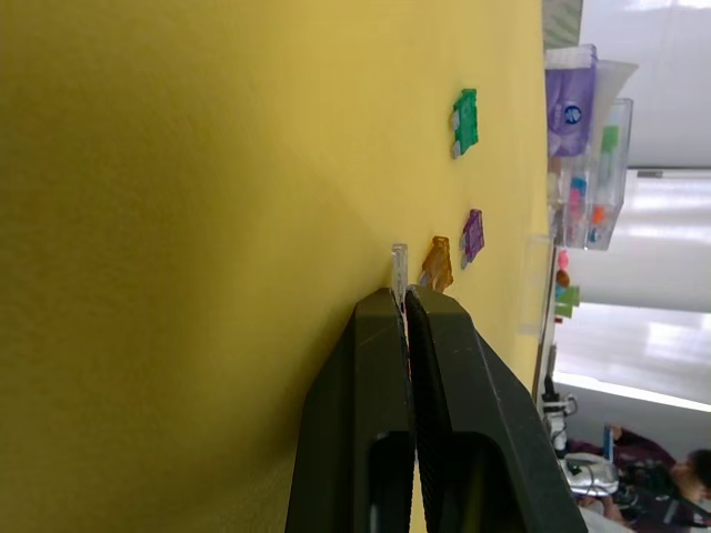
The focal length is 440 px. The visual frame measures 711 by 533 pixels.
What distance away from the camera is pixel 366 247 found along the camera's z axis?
8.9 cm

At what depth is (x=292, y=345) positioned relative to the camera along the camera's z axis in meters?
0.071

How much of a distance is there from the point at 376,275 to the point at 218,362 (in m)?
0.045

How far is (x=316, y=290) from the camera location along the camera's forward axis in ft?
0.245

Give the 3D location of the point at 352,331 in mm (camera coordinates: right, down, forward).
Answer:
(0, 12, 79)

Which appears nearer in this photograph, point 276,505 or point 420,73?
point 276,505

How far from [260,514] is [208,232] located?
4.6 centimetres

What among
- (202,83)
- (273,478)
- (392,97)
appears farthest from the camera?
(392,97)

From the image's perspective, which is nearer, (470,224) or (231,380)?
(231,380)

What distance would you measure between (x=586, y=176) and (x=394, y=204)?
0.663 m

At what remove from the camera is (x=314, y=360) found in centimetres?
7.7

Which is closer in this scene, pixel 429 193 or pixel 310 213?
pixel 310 213

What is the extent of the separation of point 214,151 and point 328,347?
0.042 meters

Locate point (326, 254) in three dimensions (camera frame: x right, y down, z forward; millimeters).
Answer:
(-4, -1, 76)

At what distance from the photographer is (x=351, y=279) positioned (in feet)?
0.279

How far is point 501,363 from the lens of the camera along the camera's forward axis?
0.075 metres

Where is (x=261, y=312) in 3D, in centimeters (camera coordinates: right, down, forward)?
(-1.3, 0.7, 6.4)

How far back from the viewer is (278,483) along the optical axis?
7.1 centimetres

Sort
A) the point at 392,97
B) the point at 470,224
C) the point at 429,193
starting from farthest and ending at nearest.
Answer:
the point at 470,224
the point at 429,193
the point at 392,97

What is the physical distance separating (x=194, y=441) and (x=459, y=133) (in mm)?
119

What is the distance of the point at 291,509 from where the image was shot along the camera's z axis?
0.183ft

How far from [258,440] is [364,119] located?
5.9 centimetres

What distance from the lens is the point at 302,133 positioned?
0.066 m
